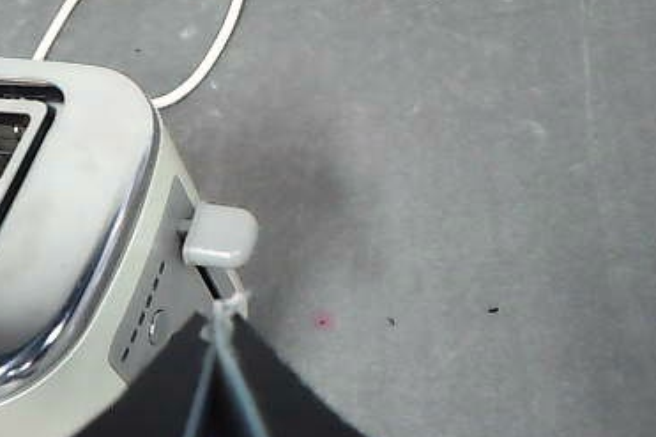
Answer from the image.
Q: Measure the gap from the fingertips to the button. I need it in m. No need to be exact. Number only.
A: 0.19
